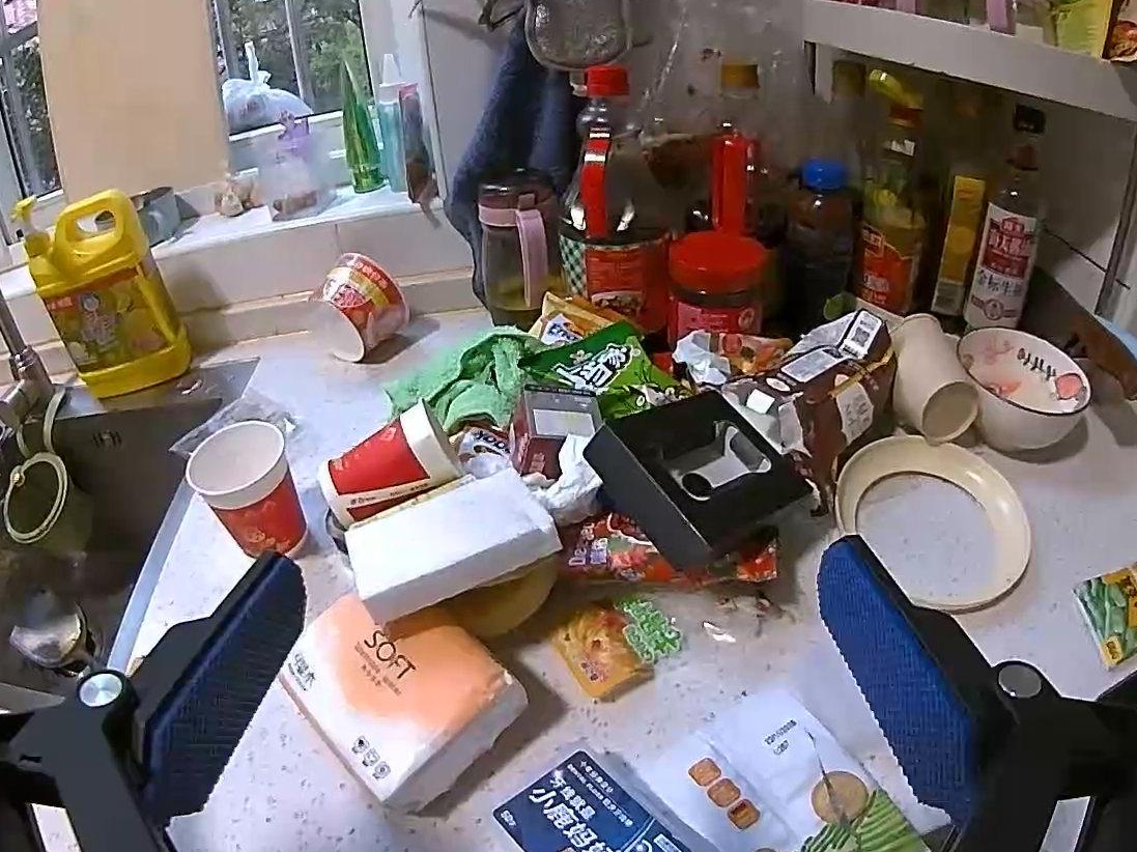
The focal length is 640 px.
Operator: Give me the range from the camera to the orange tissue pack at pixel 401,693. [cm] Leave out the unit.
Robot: 26.9
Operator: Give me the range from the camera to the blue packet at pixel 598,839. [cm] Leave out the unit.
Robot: 21.8
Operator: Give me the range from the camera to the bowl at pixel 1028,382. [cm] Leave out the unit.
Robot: 45.2
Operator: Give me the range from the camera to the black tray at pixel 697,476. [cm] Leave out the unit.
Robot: 35.2
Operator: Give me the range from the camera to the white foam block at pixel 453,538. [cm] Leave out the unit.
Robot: 29.5
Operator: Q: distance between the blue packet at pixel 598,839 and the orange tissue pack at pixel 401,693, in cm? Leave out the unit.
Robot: 11.4
